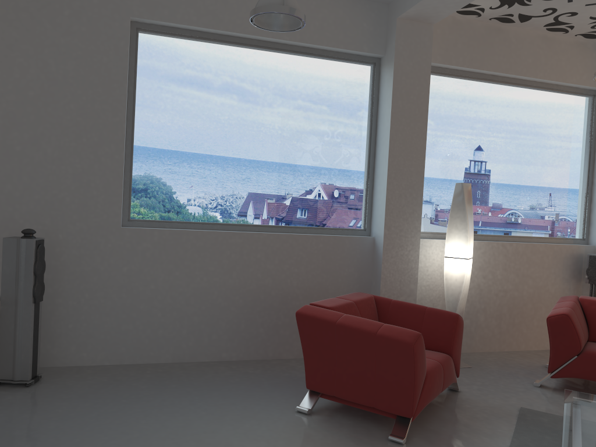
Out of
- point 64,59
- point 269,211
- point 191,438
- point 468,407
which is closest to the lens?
point 191,438

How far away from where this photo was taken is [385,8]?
5080 mm

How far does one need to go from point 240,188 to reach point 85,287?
1.61 meters

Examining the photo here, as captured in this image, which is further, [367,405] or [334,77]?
[334,77]

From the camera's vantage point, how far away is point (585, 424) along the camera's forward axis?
300 centimetres

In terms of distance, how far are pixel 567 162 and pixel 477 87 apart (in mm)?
1459

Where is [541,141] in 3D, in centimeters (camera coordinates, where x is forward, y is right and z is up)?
(584, 276, 93)

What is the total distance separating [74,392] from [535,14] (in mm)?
5376

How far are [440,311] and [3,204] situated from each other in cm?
365

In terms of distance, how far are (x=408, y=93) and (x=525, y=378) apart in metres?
2.88

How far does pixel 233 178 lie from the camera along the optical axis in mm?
4849

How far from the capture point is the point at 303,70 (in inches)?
197

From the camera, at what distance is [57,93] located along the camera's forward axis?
4.27 m

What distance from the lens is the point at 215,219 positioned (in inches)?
190

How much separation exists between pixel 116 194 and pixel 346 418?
2.63 m

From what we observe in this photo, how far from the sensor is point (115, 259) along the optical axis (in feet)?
14.6

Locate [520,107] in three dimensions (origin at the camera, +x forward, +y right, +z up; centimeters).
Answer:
(574, 248, 129)

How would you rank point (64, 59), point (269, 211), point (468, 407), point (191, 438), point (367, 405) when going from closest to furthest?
1. point (191, 438)
2. point (367, 405)
3. point (468, 407)
4. point (64, 59)
5. point (269, 211)

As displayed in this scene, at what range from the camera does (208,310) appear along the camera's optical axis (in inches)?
185

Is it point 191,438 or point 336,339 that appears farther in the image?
point 336,339

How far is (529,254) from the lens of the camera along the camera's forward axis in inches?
225

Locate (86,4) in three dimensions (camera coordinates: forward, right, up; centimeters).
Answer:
(430, -176, 183)

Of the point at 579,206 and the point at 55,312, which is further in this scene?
the point at 579,206
